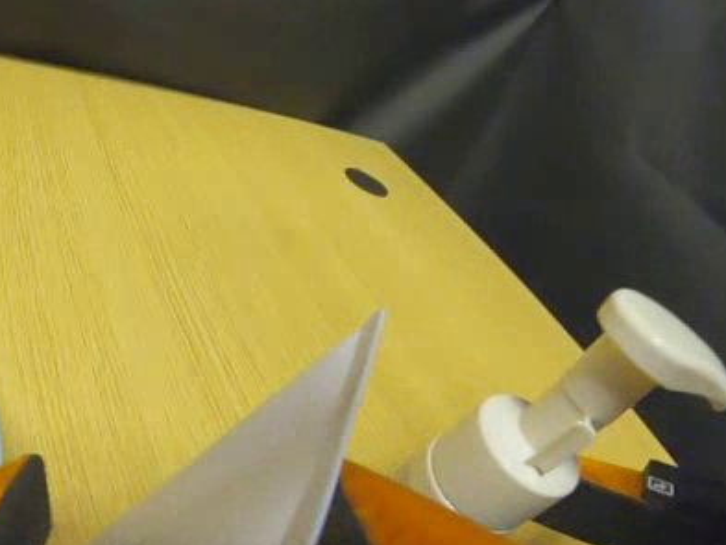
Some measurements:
### What's the z-distance of the point at 605,459 from the camera (cm)? Return JSON.
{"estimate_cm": 43.7}

### Tell me the distance from the camera to the point at 401,167. I need it in cm. Return JSON.
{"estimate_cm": 78.0}

### How much farther into the scene does the point at 394,143 lie than the point at 634,239 (cm)? Return JSON.
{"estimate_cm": 12.4}

### How much distance separates the camera from the point at 274,139 (cm)? Return JSON.
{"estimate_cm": 61.6}

